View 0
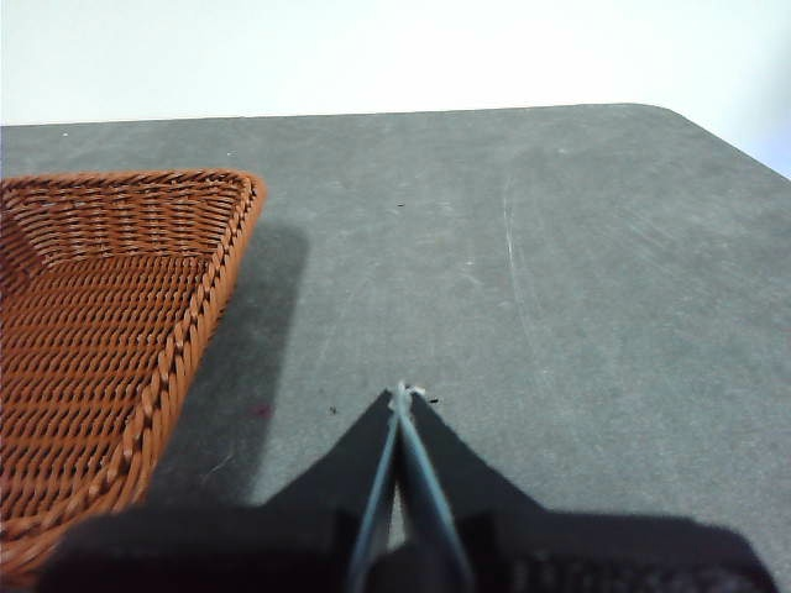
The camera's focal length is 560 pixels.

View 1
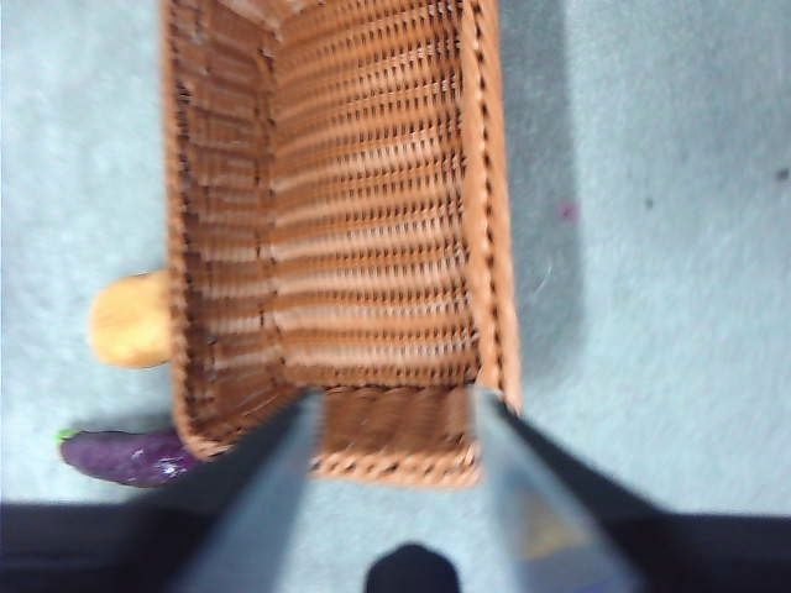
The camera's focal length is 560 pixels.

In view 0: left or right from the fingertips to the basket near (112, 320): left
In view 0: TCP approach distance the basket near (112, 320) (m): 0.195
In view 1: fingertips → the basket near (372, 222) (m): 0.173
